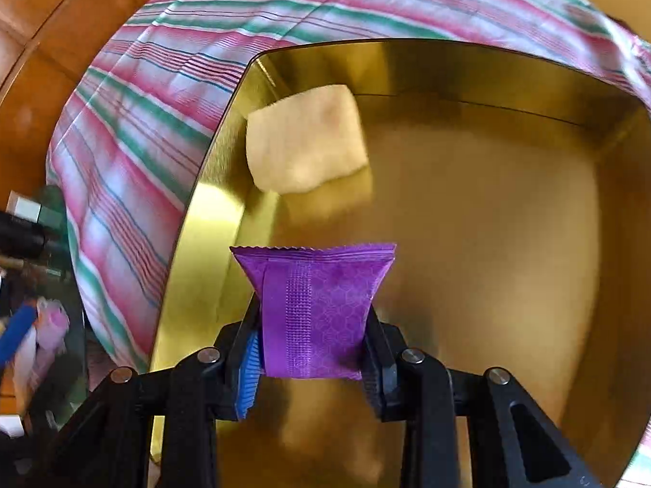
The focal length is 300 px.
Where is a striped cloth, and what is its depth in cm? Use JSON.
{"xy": [136, 128], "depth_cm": 27.4}
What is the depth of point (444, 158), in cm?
16.6
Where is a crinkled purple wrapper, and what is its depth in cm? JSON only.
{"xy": [317, 295], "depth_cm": 9.3}
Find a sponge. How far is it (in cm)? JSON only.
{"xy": [306, 139], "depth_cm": 16.1}
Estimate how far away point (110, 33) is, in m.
0.48
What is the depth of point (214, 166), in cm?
16.6
